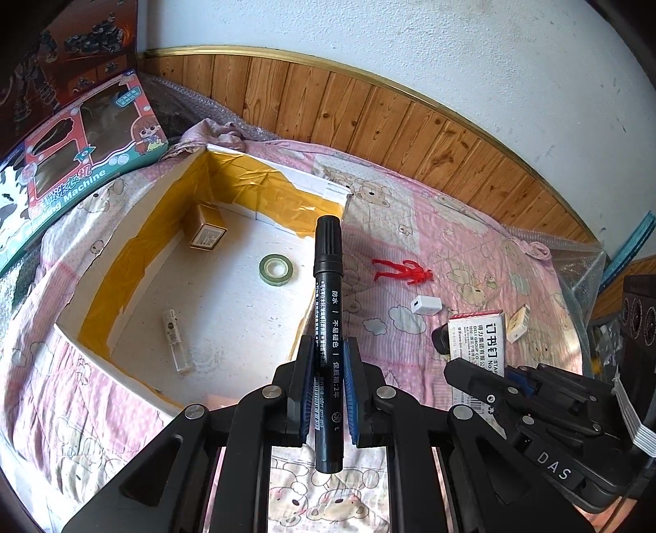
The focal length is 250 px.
Operator: Checking: how far is point [236, 279] from my camera right now?
Robot: 0.337 m
Operator: Checking: how far is point [226, 402] from my camera right now?
Robot: 0.249 m
Operator: Checking: how far is point [381, 342] from my camera right now?
Robot: 0.348 m
Operator: Checking: how far is point [357, 82] from my camera right now?
Robot: 0.415 m
Operator: Checking: how far is point [272, 338] from my camera right now?
Robot: 0.309 m
Operator: Checking: how far is point [500, 268] from my camera right now?
Robot: 0.543 m
Operator: What's the distance from my viewpoint to point [174, 310]?
Robot: 0.286 m
